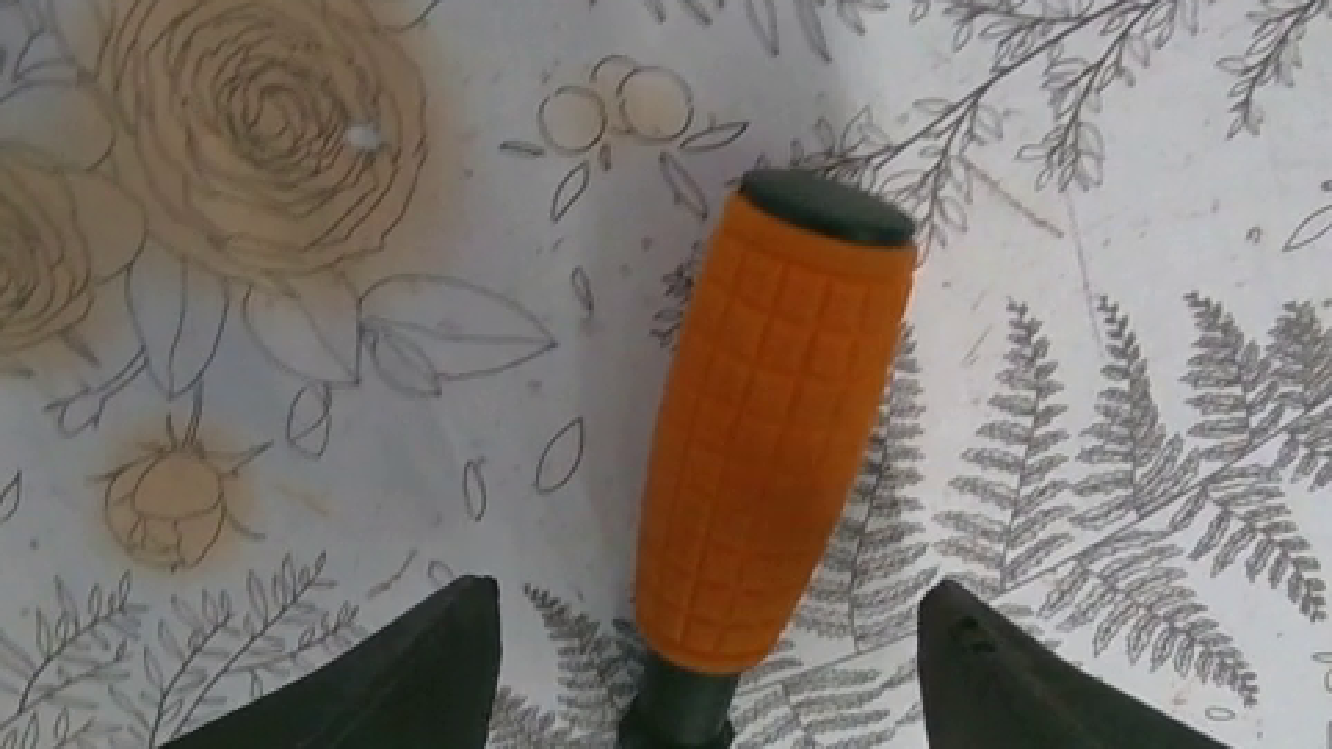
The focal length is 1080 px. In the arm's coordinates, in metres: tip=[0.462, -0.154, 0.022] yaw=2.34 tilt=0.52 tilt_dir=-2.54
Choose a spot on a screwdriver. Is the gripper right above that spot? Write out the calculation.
Screwdriver: pixel (808, 272)
Going straight down, the gripper lands at: (704, 593)
Offset right in the picture: about 0.011 m
Offset up in the picture: about 0.048 m
Picture right, in the arm's axes = (cos(yaw), sin(yaw)) = (cos(2.34), sin(2.34)) = (-0.696, 0.718)
Picture up, in the arm's axes = (-sin(yaw), cos(yaw)) = (-0.718, -0.696)
Move = offset right * picture right + offset up * picture up = 0.011 * (-0.696, 0.718) + 0.048 * (-0.718, -0.696) = (-0.042, -0.026) m
Goal = tip + move = (0.462, -0.154) + (-0.042, -0.026) = (0.420, -0.180) m
Length of the move = sqrt((-0.042)^2 + (-0.026)^2) = 0.049 m
Lined up (within 0.02 m)? 0.049 >= 0.02, so no
